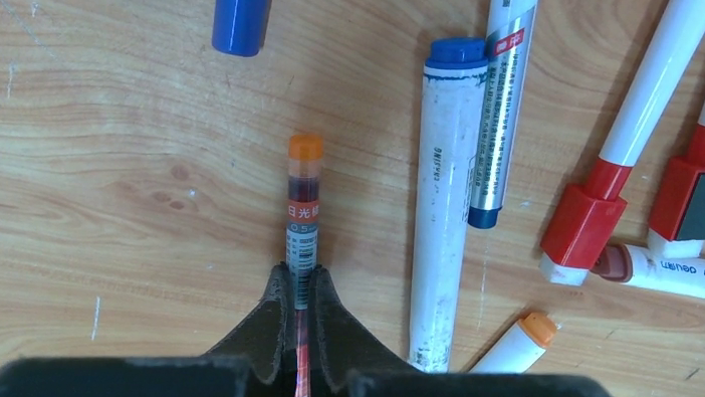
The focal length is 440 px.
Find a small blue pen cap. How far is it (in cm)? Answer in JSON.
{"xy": [241, 11], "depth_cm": 10.3}
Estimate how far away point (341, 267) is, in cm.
15.0
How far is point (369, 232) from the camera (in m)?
0.143
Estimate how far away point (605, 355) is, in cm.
16.7
